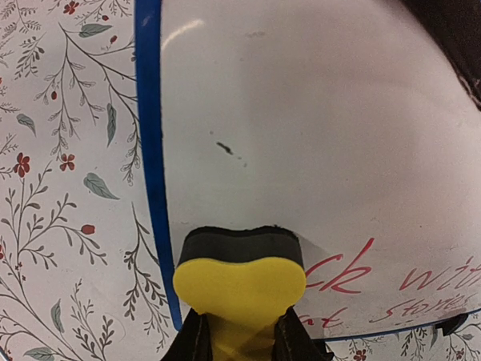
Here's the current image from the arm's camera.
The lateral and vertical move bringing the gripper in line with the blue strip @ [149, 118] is 2.2 centimetres left and 7.1 centimetres up.
